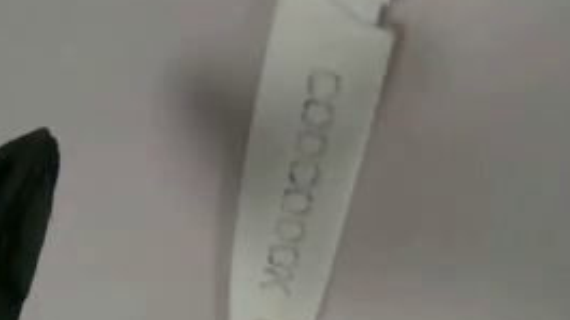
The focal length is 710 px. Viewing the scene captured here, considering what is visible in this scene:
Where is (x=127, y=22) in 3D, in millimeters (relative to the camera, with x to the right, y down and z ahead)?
(-34, -29, 150)

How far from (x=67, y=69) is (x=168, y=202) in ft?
0.12

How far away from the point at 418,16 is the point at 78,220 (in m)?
0.09

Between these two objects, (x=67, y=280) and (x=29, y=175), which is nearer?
(x=29, y=175)

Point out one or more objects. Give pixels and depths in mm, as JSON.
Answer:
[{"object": "white blade", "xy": [306, 233], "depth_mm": 158}]

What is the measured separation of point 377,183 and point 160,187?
5.0 cm

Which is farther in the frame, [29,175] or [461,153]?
[461,153]

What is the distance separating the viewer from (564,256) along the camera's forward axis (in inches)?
6.49

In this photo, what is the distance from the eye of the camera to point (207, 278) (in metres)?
0.17

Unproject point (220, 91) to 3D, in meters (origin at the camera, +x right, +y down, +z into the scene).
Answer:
(-0.014, -0.015, 0.154)

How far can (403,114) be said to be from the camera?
0.507ft

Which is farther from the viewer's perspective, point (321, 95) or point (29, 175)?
point (321, 95)

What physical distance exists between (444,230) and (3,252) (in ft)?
0.33

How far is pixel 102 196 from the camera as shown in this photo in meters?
0.16

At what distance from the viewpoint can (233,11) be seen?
0.486ft

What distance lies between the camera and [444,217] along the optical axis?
16.2 cm

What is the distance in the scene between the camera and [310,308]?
164mm

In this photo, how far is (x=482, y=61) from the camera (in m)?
0.15
